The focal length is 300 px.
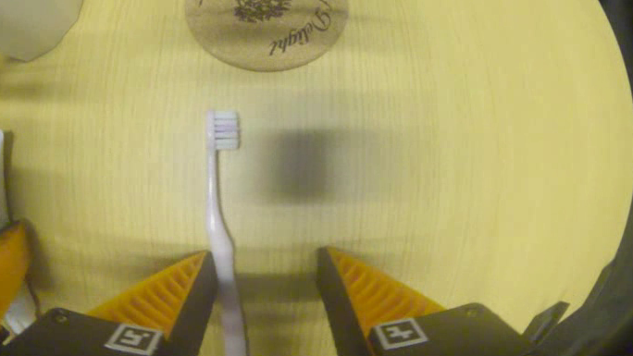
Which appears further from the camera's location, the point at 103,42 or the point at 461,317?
the point at 103,42

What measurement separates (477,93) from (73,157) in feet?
0.832

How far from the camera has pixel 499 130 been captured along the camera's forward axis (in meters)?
0.172

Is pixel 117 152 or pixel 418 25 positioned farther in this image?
pixel 418 25

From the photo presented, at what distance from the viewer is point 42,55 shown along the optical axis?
0.129 m

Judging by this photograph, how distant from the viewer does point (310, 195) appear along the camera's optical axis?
0.159m

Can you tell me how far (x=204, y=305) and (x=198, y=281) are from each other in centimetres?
1.5

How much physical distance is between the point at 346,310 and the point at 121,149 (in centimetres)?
14.5

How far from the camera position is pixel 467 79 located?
17.0cm

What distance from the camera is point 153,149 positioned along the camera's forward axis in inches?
5.73

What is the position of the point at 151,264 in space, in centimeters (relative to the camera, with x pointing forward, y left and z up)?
(14.5, 8.8, -5.7)

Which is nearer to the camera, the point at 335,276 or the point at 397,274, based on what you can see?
the point at 335,276

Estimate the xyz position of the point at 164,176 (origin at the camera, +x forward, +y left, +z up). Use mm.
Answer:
(146, 79, 0)

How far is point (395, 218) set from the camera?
165 millimetres

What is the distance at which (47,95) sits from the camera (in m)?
0.133

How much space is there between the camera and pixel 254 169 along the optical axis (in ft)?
0.507

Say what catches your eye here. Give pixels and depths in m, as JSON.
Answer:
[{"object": "slim toothbrush", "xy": [224, 261], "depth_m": 0.147}, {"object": "round cork coaster", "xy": [266, 7], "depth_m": 0.156}]

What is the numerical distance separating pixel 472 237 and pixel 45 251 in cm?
27.3
